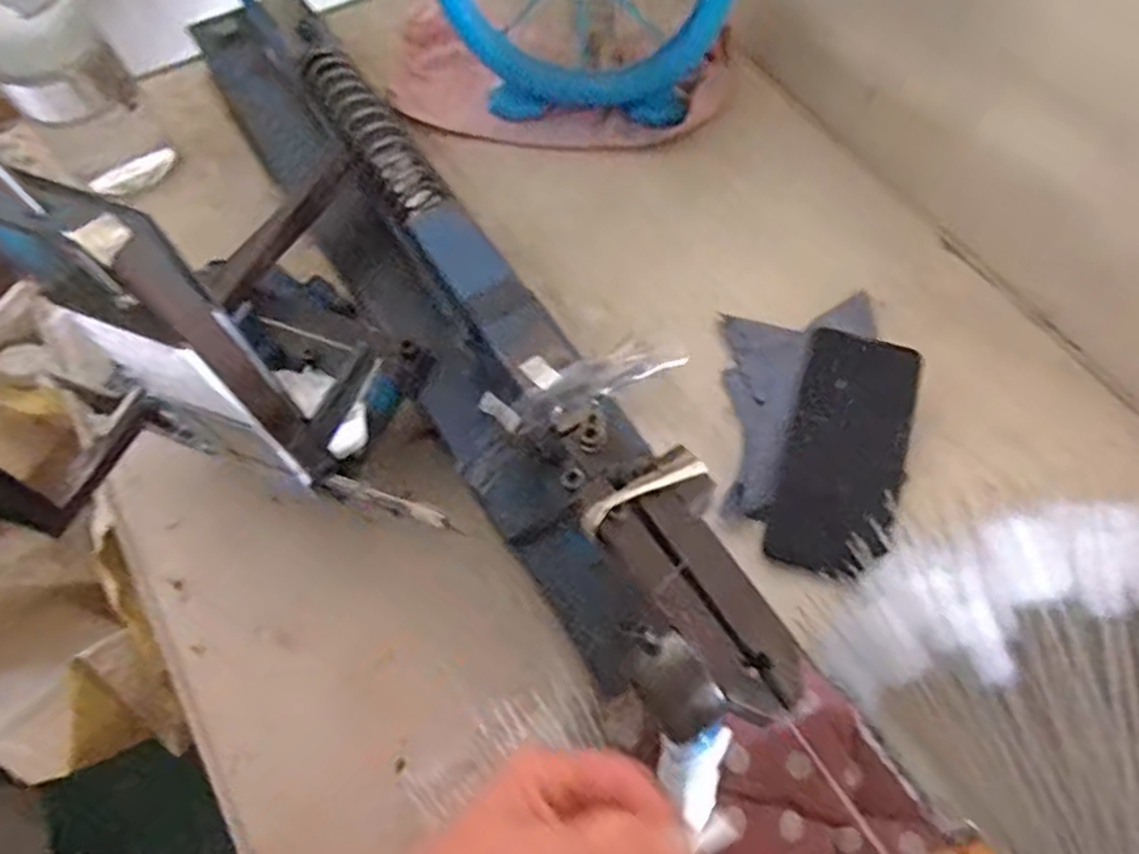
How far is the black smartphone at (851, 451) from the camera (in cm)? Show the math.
Edges: (875, 338), (815, 573)
Actual span across the view ≈ 15.6 cm
Span in the image = √((875 − 815)² + (573 − 338)²) = 243 px
Focal length ≈ 760 px
Distance = focal length × actual span / span in the image = 760 × 15.6 / 243 = 48.8 cm
